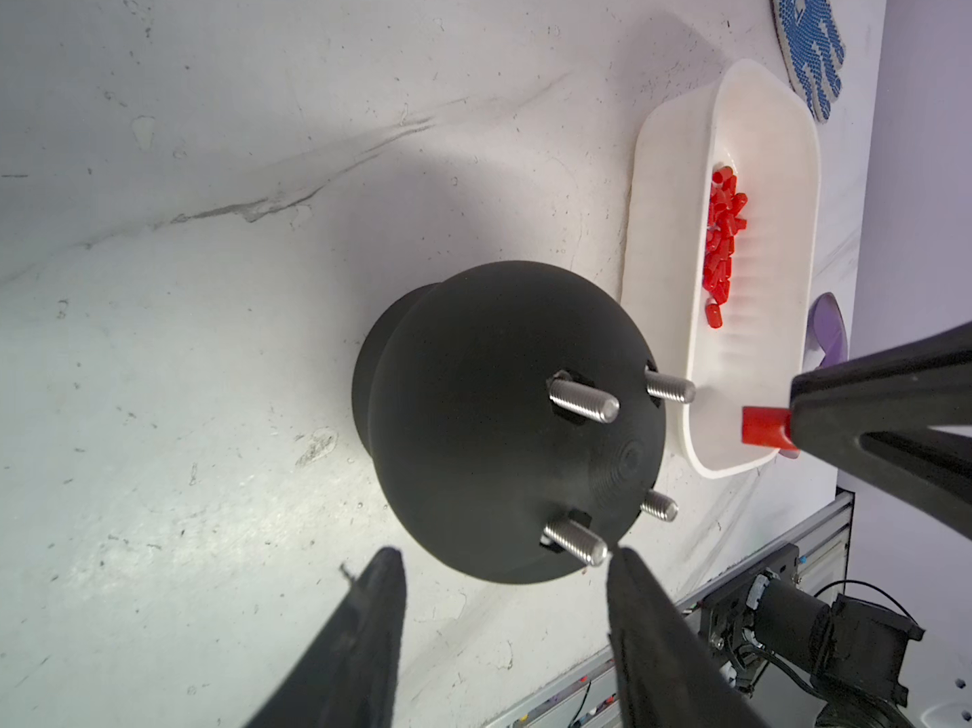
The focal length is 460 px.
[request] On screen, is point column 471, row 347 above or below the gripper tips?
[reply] In the shot, point column 471, row 347 is above the gripper tips.
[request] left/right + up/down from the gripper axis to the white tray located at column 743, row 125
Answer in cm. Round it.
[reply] Move 18 cm right and 5 cm up.
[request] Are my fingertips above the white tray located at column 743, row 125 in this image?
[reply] No.
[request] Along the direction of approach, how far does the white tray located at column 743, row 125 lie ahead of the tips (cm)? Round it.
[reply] That'd be 31 cm.
